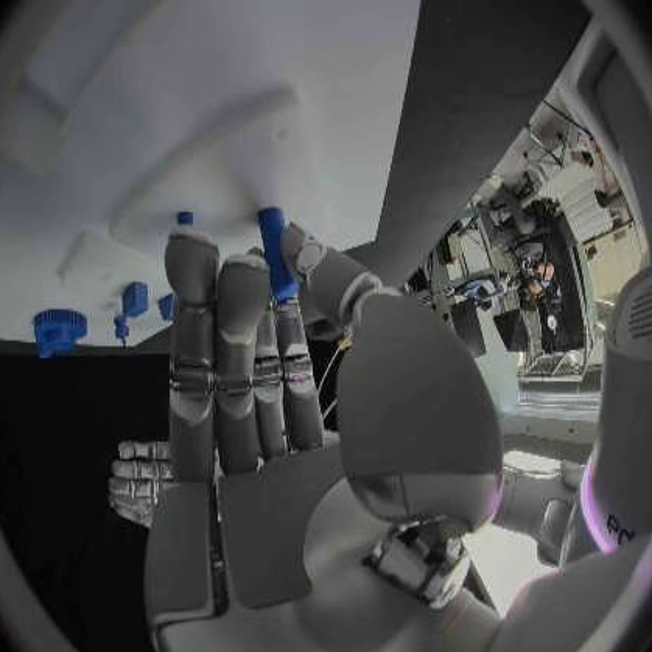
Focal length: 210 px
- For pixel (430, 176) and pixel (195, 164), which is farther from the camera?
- Pixel (430, 176).
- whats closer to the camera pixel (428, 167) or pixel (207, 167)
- Pixel (207, 167).
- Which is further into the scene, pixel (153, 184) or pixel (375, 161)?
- Pixel (375, 161).
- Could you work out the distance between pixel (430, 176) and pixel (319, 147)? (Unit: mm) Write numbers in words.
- One hundred two millimetres.
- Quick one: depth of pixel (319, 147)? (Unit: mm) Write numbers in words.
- Ninety millimetres.
